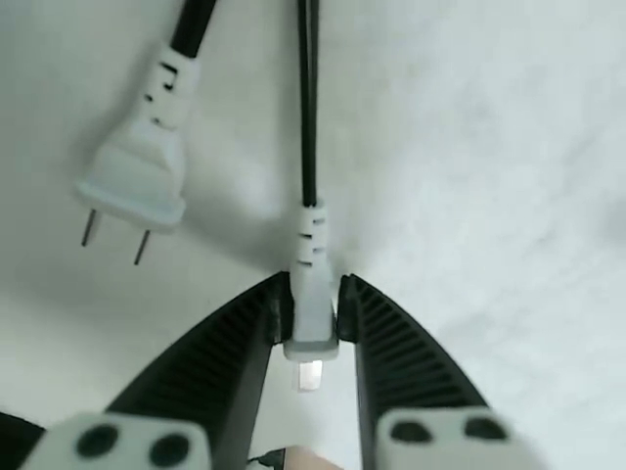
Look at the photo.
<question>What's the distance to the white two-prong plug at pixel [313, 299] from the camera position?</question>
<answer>Around 4.6 in.</answer>
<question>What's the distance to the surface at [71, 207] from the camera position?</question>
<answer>Around 4.4 in.</answer>
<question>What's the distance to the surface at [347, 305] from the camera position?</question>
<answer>Around 4.5 in.</answer>
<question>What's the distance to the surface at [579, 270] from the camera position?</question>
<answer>Around 4.7 in.</answer>
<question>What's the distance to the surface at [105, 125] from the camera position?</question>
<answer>Around 3.9 in.</answer>
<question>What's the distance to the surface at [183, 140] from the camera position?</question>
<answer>Around 3.9 in.</answer>
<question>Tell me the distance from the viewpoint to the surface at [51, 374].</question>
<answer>Around 5.9 in.</answer>
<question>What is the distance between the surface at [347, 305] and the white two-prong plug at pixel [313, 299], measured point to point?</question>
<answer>Around 0.4 in.</answer>
